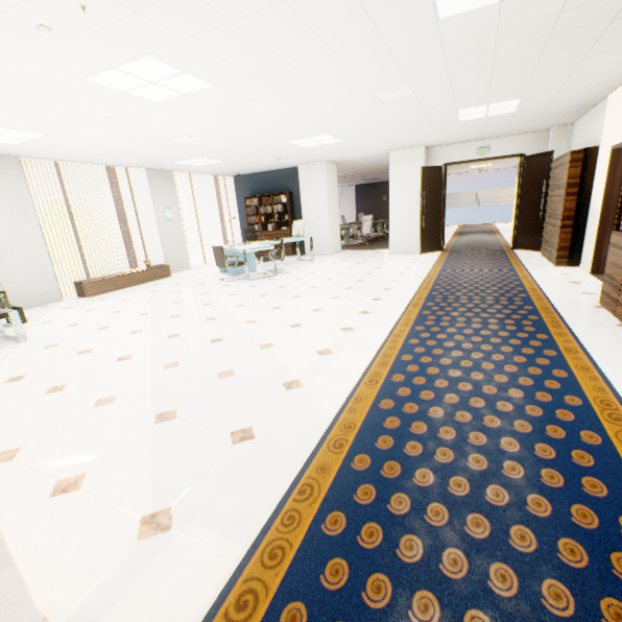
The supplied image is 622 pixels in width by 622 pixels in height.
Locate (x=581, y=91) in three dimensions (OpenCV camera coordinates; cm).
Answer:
(442, -357, 547)

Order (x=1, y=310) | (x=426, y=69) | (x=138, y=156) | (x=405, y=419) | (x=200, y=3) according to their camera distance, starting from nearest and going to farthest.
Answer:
1. (x=405, y=419)
2. (x=200, y=3)
3. (x=426, y=69)
4. (x=1, y=310)
5. (x=138, y=156)

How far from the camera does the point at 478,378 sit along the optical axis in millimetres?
2820

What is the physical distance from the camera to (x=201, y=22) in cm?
278

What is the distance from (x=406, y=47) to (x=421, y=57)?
38cm

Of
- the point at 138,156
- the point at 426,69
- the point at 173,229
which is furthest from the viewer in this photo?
the point at 173,229

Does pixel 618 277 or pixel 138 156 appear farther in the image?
pixel 138 156

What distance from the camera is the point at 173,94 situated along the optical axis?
427cm

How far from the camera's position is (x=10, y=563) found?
3.82 ft

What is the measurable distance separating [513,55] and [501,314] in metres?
3.03

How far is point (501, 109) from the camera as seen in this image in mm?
6175

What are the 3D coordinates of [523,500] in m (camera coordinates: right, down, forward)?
(1.07, 0.95, 1.64)

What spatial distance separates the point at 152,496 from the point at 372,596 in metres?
1.29

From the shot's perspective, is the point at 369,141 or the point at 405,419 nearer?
the point at 405,419

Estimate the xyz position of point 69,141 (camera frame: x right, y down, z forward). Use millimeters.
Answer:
(-4298, -3010, 6080)

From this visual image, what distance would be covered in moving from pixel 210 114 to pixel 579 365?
5.68m

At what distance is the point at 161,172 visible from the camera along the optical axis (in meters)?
9.95

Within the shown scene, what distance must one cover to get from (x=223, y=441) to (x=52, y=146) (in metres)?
7.05

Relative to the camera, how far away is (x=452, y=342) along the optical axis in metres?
3.58

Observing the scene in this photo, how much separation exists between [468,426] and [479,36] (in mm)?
3739

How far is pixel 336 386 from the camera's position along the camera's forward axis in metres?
2.90

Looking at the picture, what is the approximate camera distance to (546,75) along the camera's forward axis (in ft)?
15.2

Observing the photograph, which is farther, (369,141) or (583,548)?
(369,141)
